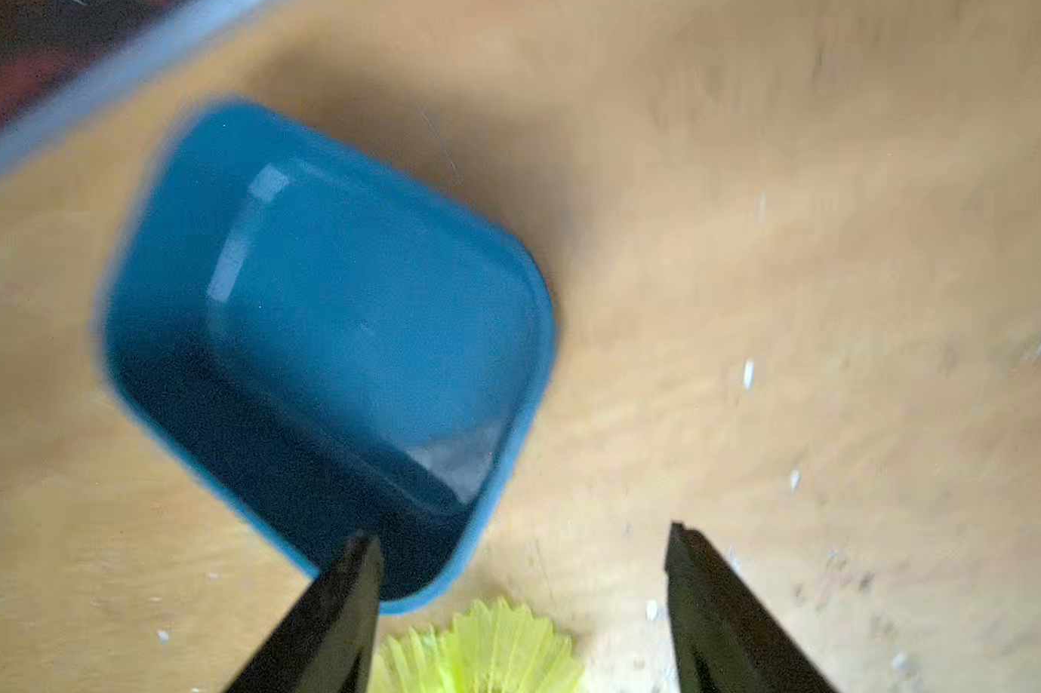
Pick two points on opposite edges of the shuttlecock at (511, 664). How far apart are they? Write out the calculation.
Physical size ≈ 6.8 cm
Edge pixels: (442, 664), (580, 664)
Apparent size = 580 − 442 = 138 px
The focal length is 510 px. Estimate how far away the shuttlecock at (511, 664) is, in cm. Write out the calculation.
Distance = focal length × physical size / apparent size = 510 × 6.8 / 138 = 25.1 cm
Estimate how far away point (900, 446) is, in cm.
20.6
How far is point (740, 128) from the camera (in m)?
0.237
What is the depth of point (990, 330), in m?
0.201
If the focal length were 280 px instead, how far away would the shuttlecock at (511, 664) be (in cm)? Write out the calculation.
Distance = focal length × physical size / apparent size = 280 × 6.8 / 138 = 13.8 cm
